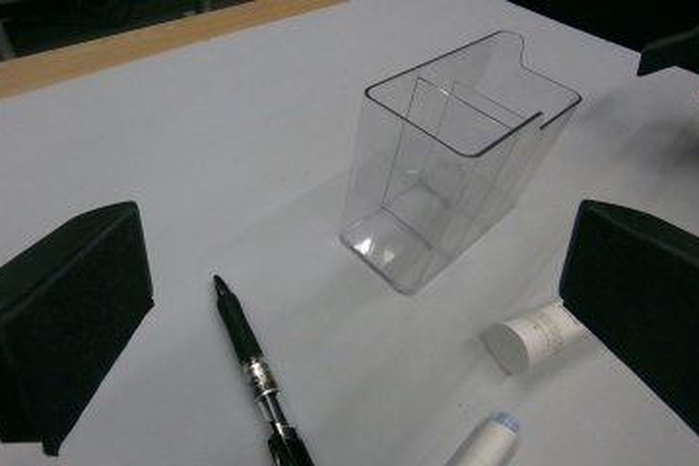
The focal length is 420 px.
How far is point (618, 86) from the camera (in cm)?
44.6
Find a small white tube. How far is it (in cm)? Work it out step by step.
Pixel: (536, 336)
Edges: (523, 316), (547, 358)
Span in pixels = sqrt((547 - 523)**2 + (358 - 316)**2) = 48 px
True span ~ 2.2 cm
Distance = focal length * true span / span in pixels = 420 * 2.2 / 48 = 19.3 cm
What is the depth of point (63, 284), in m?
0.061
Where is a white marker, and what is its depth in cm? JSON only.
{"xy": [484, 439], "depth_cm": 18.2}
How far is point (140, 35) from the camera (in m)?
0.470
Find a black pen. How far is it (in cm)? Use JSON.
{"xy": [257, 375], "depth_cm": 19.6}
